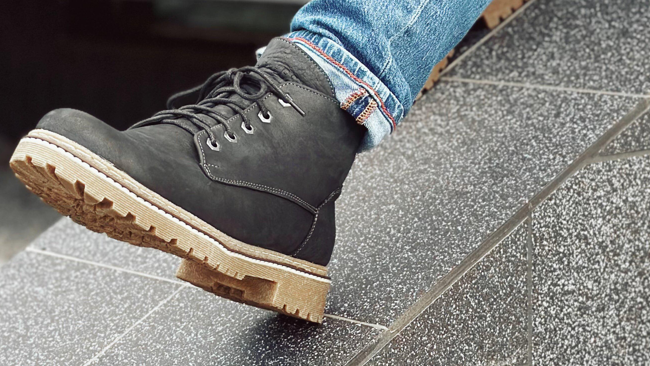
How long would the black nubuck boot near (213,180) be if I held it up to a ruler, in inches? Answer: About 11.2 in
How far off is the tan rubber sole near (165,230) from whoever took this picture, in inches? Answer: About 45.7 in
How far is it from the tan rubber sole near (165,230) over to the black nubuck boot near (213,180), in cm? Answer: About 6.8 cm
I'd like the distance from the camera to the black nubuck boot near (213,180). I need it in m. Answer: About 1.205 m
